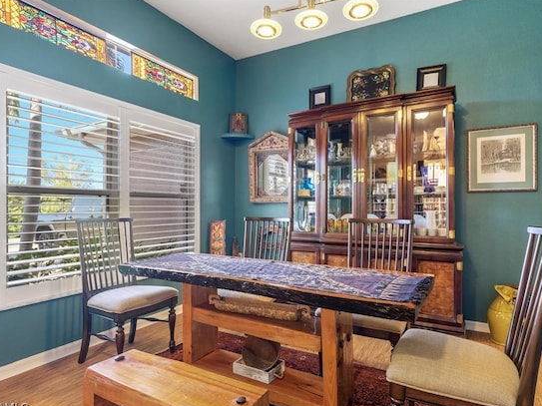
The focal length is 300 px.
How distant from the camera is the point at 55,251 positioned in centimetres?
236

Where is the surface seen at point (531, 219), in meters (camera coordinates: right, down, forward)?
(2.34, 0.15, 2.62)

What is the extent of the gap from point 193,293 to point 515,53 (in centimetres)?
343

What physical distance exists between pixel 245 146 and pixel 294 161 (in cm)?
102

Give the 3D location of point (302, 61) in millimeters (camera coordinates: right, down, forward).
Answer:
(404, -1766, 3758)

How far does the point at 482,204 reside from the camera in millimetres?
2801

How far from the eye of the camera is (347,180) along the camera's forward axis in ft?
10.3

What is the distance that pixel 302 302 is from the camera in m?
1.31

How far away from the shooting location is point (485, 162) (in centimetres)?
278

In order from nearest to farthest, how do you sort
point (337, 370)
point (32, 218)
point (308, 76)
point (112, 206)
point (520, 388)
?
point (520, 388)
point (337, 370)
point (32, 218)
point (112, 206)
point (308, 76)

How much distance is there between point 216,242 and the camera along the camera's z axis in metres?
3.78

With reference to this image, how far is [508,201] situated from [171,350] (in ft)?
10.6

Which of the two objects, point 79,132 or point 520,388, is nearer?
point 520,388

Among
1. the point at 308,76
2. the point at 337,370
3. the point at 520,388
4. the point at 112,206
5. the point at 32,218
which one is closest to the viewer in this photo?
the point at 520,388

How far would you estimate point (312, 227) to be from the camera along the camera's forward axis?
10.7 feet

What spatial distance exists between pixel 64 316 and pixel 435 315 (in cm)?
308

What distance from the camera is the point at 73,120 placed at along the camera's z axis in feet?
8.03

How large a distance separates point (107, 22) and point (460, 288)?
3840 mm

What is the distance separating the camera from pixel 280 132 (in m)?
3.88

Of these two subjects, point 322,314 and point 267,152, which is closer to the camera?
point 322,314

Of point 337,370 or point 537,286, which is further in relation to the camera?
point 337,370

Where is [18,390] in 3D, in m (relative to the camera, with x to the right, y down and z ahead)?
(-1.59, 1.19, 1.93)

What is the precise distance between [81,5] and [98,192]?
151 centimetres
